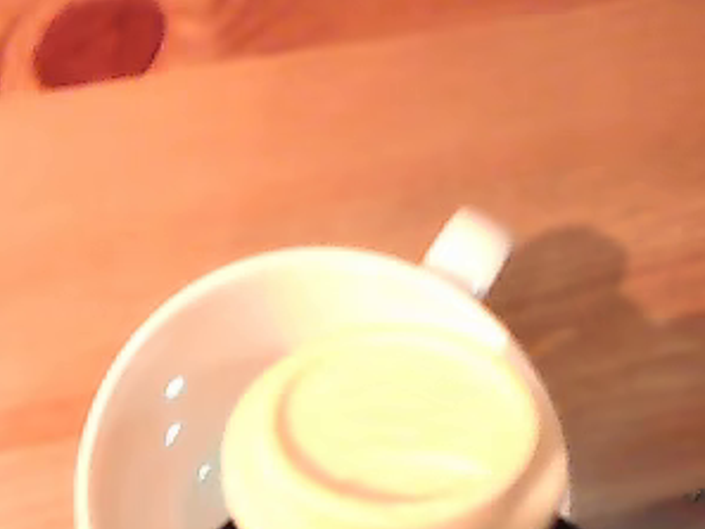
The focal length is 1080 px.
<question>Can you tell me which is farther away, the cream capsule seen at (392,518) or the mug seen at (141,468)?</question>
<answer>the mug</answer>
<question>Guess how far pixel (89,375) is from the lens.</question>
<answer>259 mm</answer>
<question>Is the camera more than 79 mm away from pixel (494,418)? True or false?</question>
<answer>true</answer>
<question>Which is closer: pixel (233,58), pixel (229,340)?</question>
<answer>pixel (229,340)</answer>
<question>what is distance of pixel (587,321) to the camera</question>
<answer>277 mm</answer>
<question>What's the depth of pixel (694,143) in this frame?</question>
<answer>298 mm</answer>
